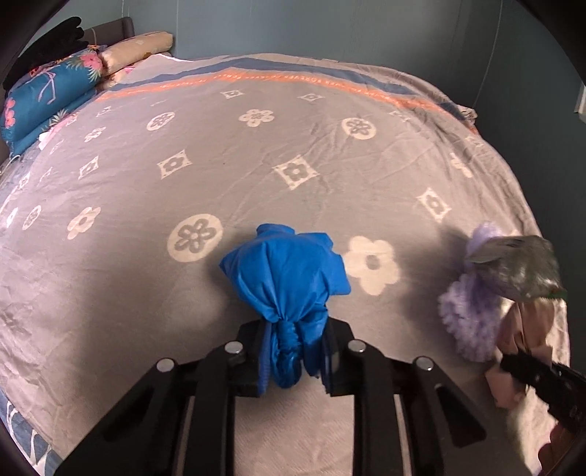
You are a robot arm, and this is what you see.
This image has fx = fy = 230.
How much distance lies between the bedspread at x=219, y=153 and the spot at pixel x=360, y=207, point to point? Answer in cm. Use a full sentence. The distance separating the bedspread at x=219, y=153 and the spot at pixel x=360, y=207 is roughly 15.6 cm.
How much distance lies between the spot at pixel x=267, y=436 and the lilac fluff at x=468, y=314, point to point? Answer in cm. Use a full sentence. The distance separating the spot at pixel x=267, y=436 and the lilac fluff at x=468, y=314 is roughly 14.2 cm.
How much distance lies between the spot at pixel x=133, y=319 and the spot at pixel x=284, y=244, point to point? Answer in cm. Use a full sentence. The distance separating the spot at pixel x=133, y=319 and the spot at pixel x=284, y=244 is roughly 11.5 cm.
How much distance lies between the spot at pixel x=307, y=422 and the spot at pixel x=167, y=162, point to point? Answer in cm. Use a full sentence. The distance separating the spot at pixel x=307, y=422 and the spot at pixel x=167, y=162 is roughly 26.6 cm.
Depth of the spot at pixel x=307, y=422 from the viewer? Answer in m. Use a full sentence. The spot at pixel x=307, y=422 is at a depth of 0.094 m.
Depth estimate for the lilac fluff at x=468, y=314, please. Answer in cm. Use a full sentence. The distance between the lens and the lilac fluff at x=468, y=314 is 10.9 cm.
